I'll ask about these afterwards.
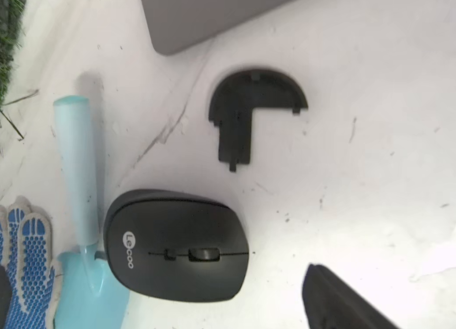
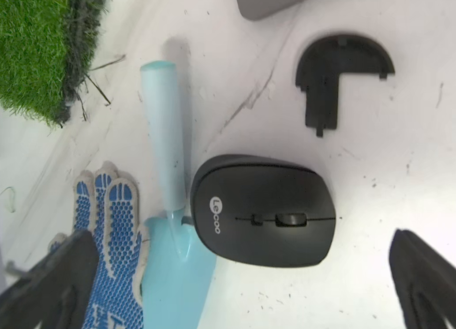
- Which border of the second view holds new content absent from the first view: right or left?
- left
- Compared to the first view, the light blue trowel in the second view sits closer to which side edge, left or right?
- right
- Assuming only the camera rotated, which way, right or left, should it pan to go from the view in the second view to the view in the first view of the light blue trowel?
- right
